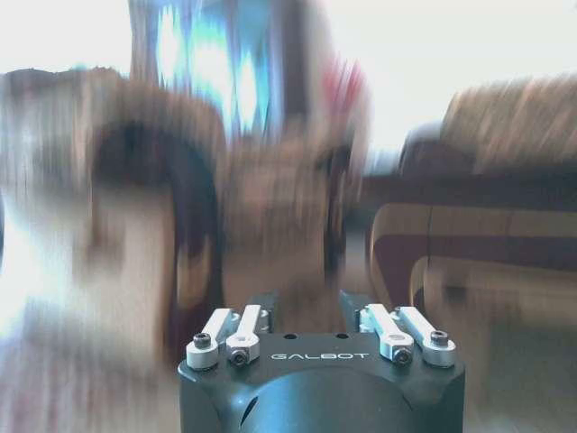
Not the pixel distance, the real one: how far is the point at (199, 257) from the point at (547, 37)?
About 58.0 inches.

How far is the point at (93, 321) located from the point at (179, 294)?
The distance is about 10.8 inches.

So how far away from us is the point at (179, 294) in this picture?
Estimated at 27.7 inches.

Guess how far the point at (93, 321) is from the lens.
32.1 inches from the camera.

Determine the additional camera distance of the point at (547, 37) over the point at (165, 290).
The point at (547, 37) is farther by 23.0 inches.

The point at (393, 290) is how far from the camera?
Maybe 29.8 inches.

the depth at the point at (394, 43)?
It's roughly 62.4 inches from the lens.

